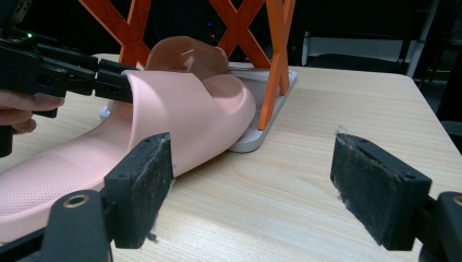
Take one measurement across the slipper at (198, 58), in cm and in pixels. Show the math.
True size ≈ 13.5 cm
Edge pixels: (151, 51), (227, 63)
Size in pixels = √((227 - 151)² + (63 - 51)²) = 77 px
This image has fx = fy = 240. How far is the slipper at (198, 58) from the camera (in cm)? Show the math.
Depth = focal length · true size / size in pixels = 240 · 13.5 / 77 = 42.1 cm
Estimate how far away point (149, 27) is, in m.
1.76
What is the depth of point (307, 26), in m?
1.01
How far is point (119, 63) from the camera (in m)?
0.25
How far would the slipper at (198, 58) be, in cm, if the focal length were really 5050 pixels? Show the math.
Depth = focal length · true size / size in pixels = 5050 · 13.5 / 77 = 885.4 cm
